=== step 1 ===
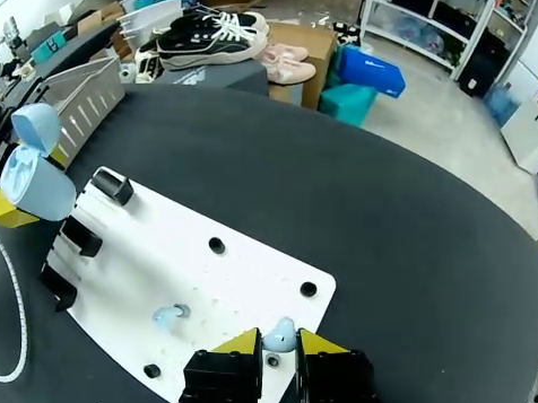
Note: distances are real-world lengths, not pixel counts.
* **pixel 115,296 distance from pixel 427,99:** 227.0 centimetres
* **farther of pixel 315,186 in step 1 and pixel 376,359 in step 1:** pixel 315,186 in step 1
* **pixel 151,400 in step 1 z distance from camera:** 13.4 centimetres
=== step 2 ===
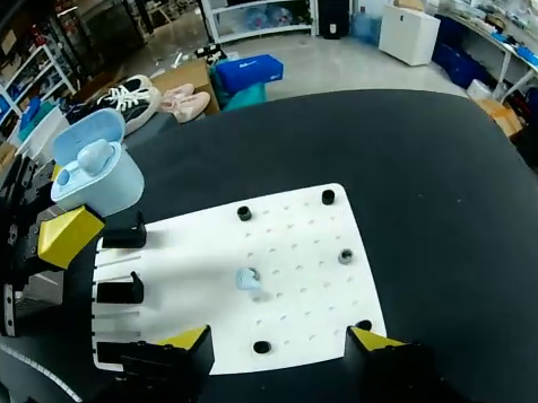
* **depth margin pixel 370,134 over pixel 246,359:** 12.5 centimetres
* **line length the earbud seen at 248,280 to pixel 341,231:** 9.5 centimetres
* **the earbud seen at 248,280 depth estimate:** 16.3 centimetres
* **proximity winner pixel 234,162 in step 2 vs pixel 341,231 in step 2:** pixel 341,231 in step 2
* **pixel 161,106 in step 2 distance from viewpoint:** 69.6 centimetres
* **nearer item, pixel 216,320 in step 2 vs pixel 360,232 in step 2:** pixel 216,320 in step 2
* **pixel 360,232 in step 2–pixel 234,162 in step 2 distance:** 16.4 centimetres
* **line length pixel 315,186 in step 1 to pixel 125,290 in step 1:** 20.3 centimetres
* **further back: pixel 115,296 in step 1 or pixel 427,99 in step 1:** pixel 427,99 in step 1
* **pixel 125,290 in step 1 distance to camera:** 17.4 centimetres
